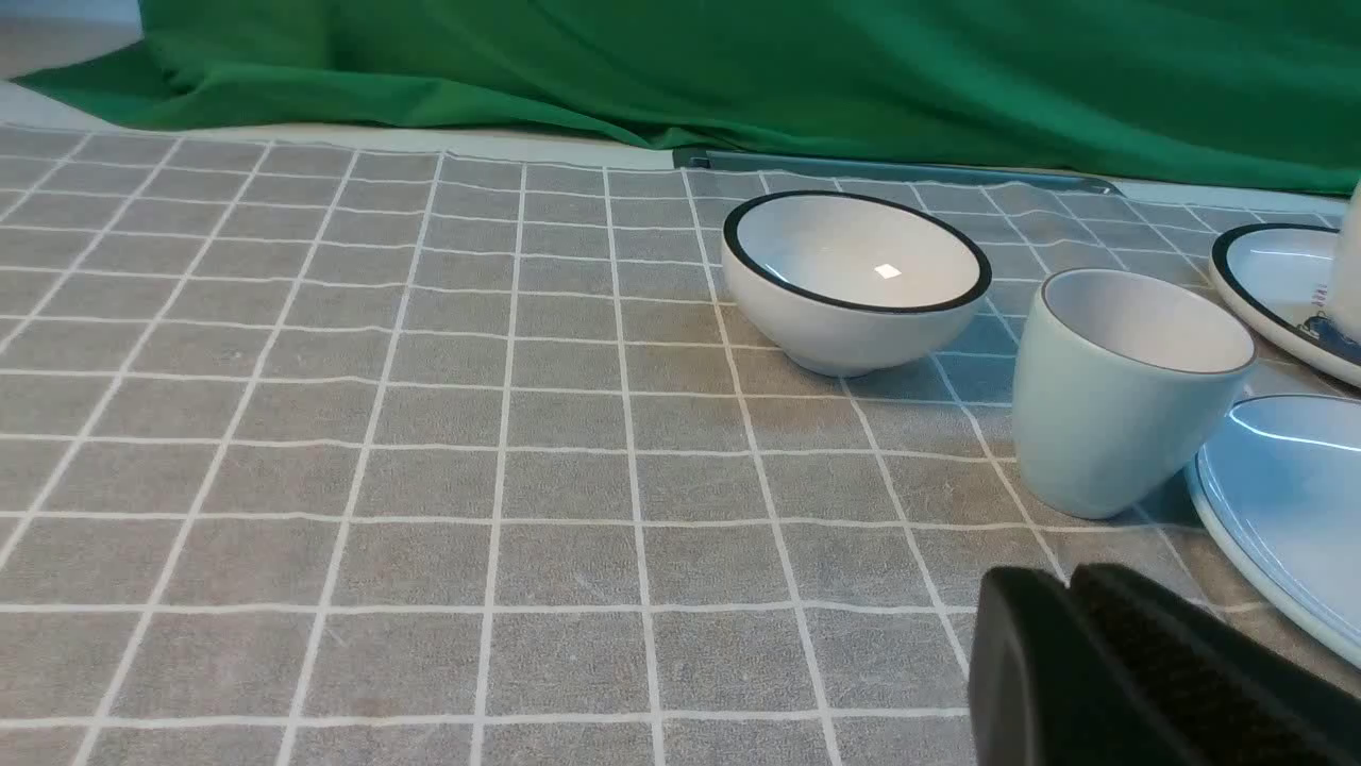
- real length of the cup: 3.7 inches
